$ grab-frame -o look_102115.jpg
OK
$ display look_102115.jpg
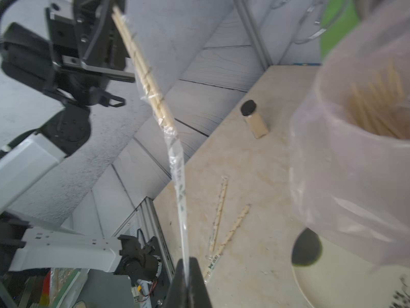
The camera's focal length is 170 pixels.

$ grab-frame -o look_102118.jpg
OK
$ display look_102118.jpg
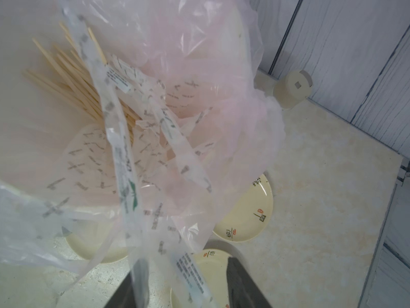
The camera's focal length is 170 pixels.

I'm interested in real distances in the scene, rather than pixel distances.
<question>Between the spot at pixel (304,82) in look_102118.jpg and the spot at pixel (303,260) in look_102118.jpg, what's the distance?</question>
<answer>33.7 centimetres or so.</answer>
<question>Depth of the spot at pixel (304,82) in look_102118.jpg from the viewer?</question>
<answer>Maybe 30.9 centimetres.</answer>
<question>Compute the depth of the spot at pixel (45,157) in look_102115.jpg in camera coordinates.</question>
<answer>25.2 centimetres or so.</answer>
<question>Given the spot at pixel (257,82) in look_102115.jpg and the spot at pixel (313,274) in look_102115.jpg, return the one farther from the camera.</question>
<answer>It's the spot at pixel (257,82) in look_102115.jpg.</answer>
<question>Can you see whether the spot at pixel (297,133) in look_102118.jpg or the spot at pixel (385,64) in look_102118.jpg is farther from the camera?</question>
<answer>The spot at pixel (297,133) in look_102118.jpg sits farther back.</answer>
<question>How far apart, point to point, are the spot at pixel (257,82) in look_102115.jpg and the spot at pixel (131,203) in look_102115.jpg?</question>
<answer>Approximately 68.0 centimetres.</answer>
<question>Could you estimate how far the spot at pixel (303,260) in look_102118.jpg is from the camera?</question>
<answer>Maybe 38.4 centimetres.</answer>
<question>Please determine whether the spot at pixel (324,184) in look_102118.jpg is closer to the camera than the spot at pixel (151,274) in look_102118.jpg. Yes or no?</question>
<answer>No.</answer>
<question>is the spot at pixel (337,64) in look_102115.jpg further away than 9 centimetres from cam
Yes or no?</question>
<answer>Yes.</answer>
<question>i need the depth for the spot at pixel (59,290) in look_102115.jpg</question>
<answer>Around 56.4 centimetres.</answer>
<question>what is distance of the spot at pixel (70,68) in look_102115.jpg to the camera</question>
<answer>About 22.6 centimetres.</answer>
